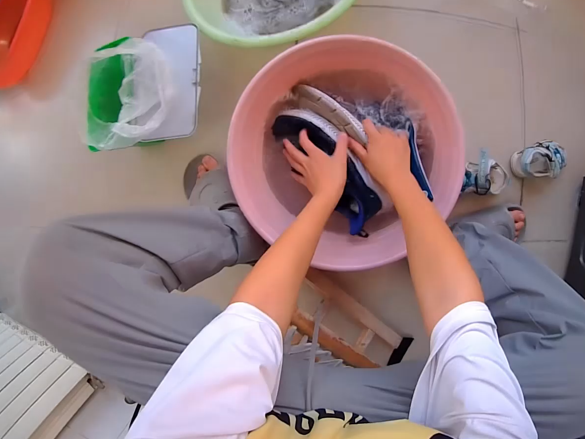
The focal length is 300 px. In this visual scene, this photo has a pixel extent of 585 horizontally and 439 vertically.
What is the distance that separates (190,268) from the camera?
1.338 ft

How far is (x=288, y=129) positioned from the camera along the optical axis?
1.728 feet

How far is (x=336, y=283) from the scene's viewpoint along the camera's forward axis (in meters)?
0.605

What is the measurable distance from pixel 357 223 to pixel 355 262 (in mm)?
67

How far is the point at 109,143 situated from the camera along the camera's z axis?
475mm

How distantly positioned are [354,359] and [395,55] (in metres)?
0.485

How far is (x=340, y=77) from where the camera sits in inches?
18.91

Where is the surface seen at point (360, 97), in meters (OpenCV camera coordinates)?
(0.119, -0.222, 0.510)

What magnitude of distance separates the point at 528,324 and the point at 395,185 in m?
0.268

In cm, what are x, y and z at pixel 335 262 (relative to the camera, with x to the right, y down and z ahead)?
(7.2, 7.2, 50.3)

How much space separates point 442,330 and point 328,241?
1.028 ft

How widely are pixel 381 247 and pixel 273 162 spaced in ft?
0.824

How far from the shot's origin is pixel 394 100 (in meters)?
0.484

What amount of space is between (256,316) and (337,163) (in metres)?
0.279

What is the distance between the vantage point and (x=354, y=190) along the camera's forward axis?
0.503 meters

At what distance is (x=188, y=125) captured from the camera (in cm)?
49.8

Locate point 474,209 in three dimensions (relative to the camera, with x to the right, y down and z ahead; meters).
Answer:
(0.357, -0.020, 0.522)

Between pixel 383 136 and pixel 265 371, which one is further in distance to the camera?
pixel 383 136

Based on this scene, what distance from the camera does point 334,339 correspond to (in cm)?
44.3
